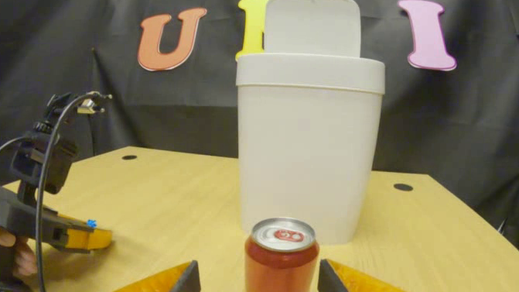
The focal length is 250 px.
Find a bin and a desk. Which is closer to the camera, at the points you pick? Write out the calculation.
Bin: pixel (309, 149), depth ≈ 31.5 cm
Desk: pixel (168, 204), depth ≈ 47.2 cm
Comparison: 31.5 < 47.2
Closer to the camera: bin
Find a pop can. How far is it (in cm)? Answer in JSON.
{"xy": [281, 269], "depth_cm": 17.7}
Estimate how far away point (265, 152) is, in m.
0.329
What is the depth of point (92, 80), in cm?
87.9
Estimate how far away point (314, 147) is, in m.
0.313
